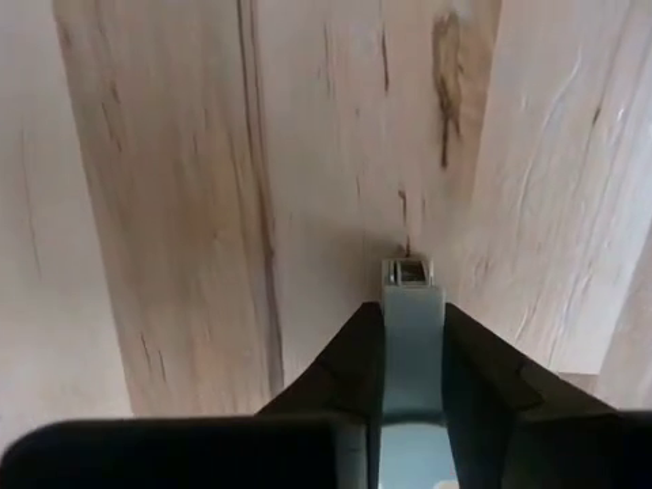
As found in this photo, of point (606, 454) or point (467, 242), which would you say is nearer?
point (606, 454)

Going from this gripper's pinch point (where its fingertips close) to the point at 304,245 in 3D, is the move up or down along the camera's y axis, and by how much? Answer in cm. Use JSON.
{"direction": "up", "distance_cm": 1.8}

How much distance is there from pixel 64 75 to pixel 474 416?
10.9 cm

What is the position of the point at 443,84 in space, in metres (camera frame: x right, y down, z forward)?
(0.026, -0.035, 0.093)

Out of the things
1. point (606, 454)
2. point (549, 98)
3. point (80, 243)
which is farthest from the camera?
point (80, 243)

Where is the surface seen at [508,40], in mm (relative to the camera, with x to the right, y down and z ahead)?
(38, -43, 88)

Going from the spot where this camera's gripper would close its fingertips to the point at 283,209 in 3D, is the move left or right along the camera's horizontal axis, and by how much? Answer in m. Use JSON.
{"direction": "left", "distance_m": 0.032}

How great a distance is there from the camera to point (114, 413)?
0.464ft

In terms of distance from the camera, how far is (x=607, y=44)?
8.6 centimetres

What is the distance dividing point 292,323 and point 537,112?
8.1 centimetres

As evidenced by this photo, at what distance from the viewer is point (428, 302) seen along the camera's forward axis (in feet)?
0.29

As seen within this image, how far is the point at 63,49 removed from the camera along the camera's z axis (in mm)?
100

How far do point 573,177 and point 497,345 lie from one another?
0.05 meters

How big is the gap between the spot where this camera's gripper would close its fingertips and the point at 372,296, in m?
0.01

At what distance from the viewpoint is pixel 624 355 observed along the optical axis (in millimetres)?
114

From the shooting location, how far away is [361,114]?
98 mm

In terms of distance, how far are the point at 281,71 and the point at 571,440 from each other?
86mm

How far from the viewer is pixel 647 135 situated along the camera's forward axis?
0.301 feet

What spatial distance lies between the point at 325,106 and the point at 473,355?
61 mm

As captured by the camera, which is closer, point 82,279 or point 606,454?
point 606,454

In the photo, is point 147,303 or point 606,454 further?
point 147,303

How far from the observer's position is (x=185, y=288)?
0.395 feet

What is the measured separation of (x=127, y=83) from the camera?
101 mm

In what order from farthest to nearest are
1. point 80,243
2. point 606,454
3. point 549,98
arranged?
1. point 80,243
2. point 549,98
3. point 606,454

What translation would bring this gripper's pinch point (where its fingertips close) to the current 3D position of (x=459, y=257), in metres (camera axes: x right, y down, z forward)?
(0.012, -0.015, 0.001)

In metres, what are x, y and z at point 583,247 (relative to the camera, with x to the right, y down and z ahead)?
(0.065, 0.001, 0.104)

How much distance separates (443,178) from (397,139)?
14 millimetres
